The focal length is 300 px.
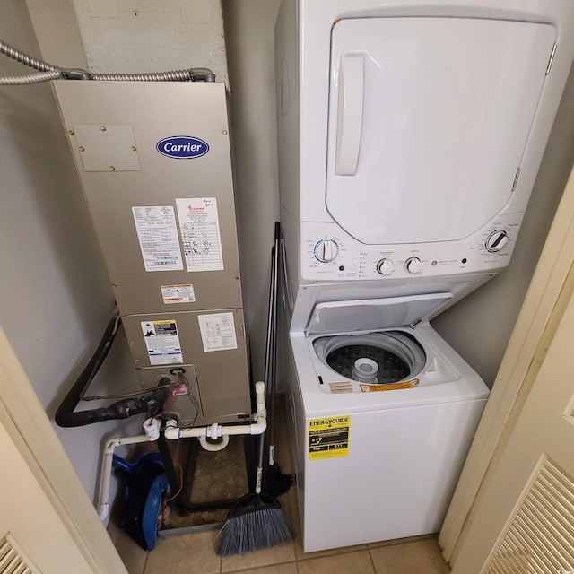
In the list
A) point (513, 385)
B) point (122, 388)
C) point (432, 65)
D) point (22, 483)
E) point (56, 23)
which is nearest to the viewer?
point (22, 483)

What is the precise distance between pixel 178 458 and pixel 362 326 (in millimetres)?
1343

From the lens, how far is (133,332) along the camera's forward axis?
1098 millimetres

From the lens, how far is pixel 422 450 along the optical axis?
1.11m

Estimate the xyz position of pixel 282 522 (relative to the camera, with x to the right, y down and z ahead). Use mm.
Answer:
(-18, 1052, 1322)

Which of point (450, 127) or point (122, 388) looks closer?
point (450, 127)

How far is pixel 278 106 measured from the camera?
1187mm

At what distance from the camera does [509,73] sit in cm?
75

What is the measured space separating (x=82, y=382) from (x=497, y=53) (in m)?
1.58

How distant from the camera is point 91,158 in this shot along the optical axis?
847mm

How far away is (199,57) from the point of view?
101cm

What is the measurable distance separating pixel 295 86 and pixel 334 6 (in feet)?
0.58

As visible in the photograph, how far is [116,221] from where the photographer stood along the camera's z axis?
92 cm

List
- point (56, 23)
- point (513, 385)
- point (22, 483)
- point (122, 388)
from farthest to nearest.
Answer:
point (122, 388) → point (56, 23) → point (513, 385) → point (22, 483)

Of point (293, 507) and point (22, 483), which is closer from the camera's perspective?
point (22, 483)

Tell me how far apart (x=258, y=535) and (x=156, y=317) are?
1082 millimetres

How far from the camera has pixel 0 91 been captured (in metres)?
0.90

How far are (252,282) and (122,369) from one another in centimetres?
80

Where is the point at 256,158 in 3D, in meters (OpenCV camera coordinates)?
(-0.15, -0.64, 1.47)

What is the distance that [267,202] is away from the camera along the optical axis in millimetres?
1558

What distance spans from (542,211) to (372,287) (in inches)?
23.7

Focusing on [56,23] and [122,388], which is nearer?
[56,23]

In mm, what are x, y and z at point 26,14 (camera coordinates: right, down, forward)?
(-948, -990, 1077)
